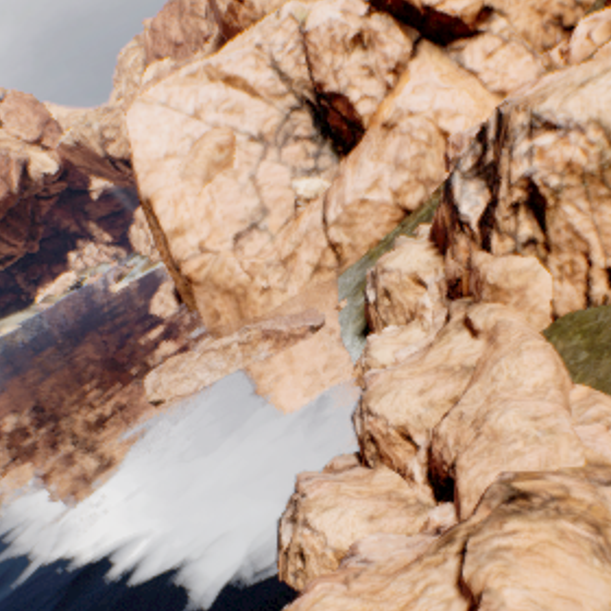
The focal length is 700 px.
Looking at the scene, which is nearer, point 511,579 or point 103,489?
point 511,579

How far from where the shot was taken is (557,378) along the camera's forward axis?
65.7 feet

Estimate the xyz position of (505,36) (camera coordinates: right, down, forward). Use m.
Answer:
(15.90, -20.72, 58.16)

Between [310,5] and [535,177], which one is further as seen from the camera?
[310,5]

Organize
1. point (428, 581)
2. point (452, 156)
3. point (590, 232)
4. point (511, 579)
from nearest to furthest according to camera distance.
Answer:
1. point (511, 579)
2. point (428, 581)
3. point (590, 232)
4. point (452, 156)

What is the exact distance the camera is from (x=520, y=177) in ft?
87.4

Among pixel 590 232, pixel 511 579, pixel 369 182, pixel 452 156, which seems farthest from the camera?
pixel 369 182

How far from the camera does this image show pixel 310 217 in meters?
61.0

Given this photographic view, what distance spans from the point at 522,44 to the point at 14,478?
165 ft

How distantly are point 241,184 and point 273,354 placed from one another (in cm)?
2473

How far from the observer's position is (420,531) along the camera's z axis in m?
19.2

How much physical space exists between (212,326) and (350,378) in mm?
27716

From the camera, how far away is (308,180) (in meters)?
65.8

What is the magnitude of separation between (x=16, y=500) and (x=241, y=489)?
20.8 m

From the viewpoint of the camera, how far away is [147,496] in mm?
34965

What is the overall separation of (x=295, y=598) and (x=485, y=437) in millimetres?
6796

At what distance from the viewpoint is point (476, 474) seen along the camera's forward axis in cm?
1788

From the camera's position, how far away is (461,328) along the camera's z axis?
88.5 ft

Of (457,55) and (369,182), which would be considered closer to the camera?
(369,182)

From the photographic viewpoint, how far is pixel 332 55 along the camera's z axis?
6253cm

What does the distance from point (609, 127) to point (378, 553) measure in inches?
648

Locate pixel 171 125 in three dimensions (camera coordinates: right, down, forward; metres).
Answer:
(-11.94, -15.73, 67.48)

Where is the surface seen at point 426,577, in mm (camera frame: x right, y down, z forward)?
(2657, 5951, 14428)
